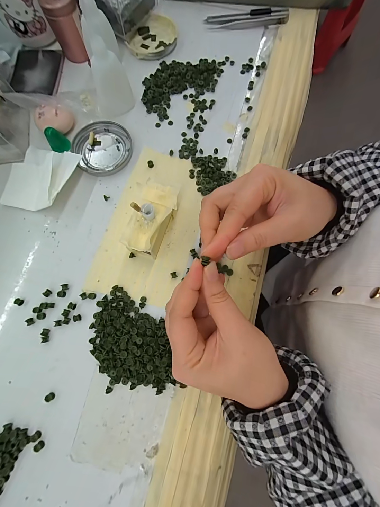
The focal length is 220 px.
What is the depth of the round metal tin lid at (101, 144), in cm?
29.3
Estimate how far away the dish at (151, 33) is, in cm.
33.7
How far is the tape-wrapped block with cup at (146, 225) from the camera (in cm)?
25.0
